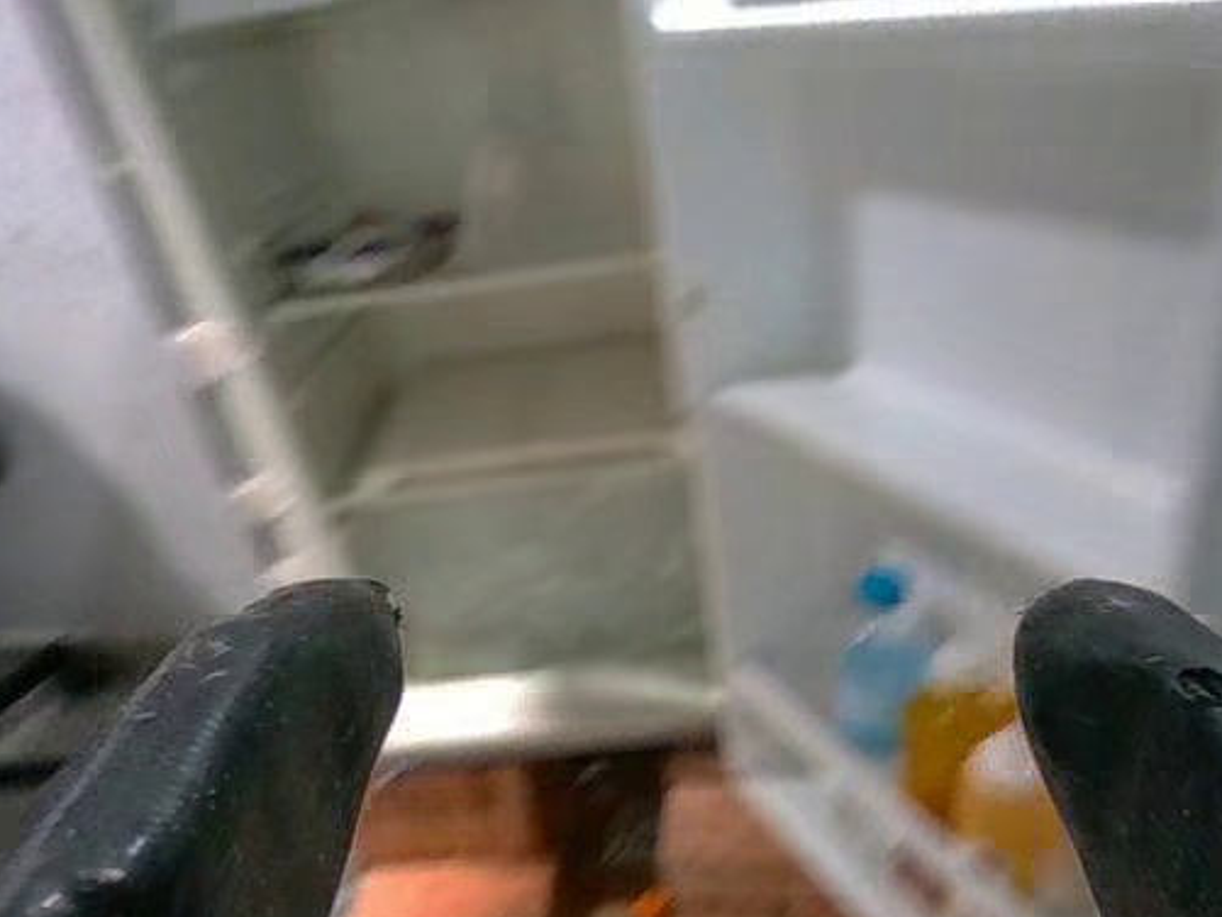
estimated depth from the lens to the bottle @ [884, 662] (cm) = 60.4
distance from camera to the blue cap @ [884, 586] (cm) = 59.3
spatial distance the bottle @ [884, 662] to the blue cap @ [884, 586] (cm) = 4.8
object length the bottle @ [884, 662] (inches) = 4.8
